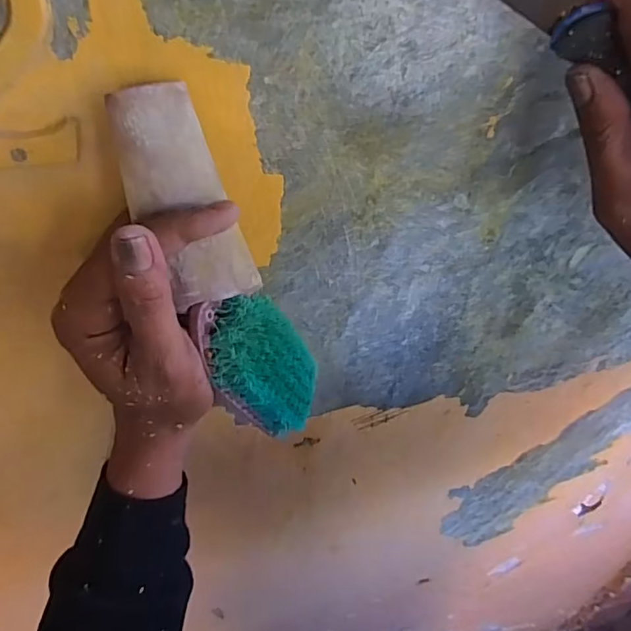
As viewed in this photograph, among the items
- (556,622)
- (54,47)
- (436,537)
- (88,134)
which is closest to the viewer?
(54,47)

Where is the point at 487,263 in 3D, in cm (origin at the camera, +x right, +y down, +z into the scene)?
(11.8, -3.6, 36.2)

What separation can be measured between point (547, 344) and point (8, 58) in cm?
40.6

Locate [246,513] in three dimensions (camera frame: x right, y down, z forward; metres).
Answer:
(-0.068, 0.197, 0.525)

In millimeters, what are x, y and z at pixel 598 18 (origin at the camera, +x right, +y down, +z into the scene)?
(120, -126, 223)

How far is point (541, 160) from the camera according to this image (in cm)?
31.7

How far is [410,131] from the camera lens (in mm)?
287

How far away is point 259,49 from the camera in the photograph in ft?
0.804

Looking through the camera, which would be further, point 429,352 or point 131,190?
point 429,352

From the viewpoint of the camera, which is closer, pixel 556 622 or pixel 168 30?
pixel 168 30

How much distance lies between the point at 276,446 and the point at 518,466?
0.280 meters

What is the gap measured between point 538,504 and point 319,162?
0.547 metres

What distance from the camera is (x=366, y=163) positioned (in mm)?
294

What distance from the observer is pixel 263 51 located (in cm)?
24.6

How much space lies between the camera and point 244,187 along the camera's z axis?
11.37 inches

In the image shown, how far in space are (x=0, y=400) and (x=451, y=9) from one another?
360 mm

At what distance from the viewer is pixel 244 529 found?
54.9cm

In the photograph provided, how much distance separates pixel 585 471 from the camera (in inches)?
24.01

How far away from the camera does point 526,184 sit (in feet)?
1.069

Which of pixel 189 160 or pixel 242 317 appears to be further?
pixel 242 317

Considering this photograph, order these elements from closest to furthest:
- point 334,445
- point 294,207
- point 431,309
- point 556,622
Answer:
point 294,207 → point 431,309 → point 334,445 → point 556,622

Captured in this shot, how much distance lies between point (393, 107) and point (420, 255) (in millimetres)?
103

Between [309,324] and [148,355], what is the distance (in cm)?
14.6
